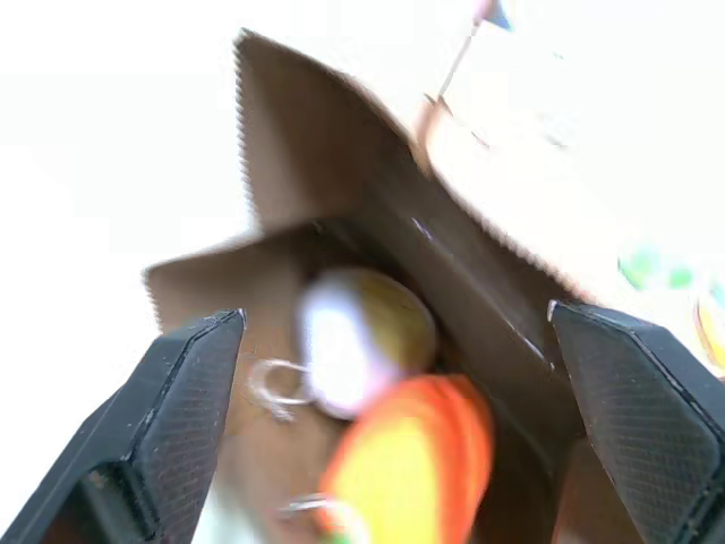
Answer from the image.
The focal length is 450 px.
The z-distance from the camera to the point at (681, 402) is 6.2 cm.
The z-distance from the camera to the point at (624, 377) is 7.4 cm.
The z-distance from the camera to the point at (192, 481) is 7.2 cm.
The z-distance from the camera to the point at (165, 460) is 6.4 cm.
